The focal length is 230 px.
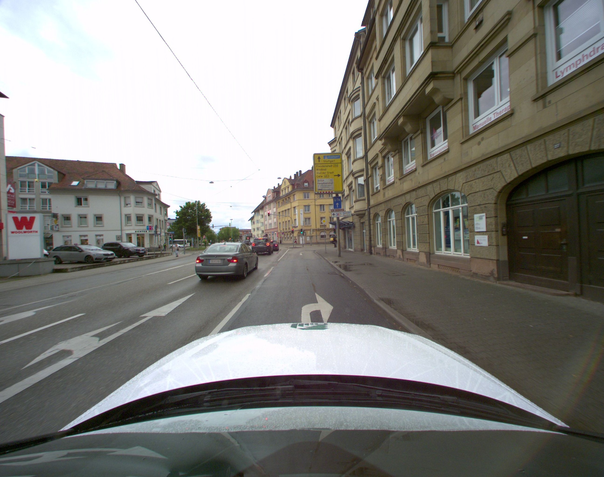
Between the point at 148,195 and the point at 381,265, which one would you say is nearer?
the point at 381,265

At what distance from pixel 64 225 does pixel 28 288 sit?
41.3 m

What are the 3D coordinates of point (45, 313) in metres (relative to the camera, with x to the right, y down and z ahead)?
(-5.85, 1.69, 5.07)

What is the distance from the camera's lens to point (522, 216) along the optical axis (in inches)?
223

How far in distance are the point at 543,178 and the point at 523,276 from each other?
9.26ft

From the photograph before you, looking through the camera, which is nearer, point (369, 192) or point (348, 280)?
point (348, 280)

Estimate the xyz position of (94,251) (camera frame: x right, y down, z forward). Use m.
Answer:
(-16.73, 1.14, 17.83)

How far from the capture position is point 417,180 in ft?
32.8

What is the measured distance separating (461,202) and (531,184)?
174 centimetres

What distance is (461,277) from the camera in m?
7.12

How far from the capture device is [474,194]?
6.77 m

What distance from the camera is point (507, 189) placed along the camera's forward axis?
19.3ft

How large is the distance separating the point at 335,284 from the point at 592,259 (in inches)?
226

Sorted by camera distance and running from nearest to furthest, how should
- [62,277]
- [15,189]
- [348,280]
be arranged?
1. [348,280]
2. [62,277]
3. [15,189]

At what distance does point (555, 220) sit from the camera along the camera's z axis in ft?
16.2

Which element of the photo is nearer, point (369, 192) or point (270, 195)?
point (369, 192)

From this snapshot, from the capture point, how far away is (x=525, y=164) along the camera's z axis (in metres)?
5.23

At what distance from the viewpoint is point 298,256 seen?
756 inches

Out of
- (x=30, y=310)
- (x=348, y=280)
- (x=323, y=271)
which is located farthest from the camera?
(x=323, y=271)

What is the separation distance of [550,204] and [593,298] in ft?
6.60

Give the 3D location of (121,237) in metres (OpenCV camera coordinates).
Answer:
(-33.36, 0.01, 40.91)

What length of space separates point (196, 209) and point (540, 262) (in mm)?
52588

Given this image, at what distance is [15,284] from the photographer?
1026 cm
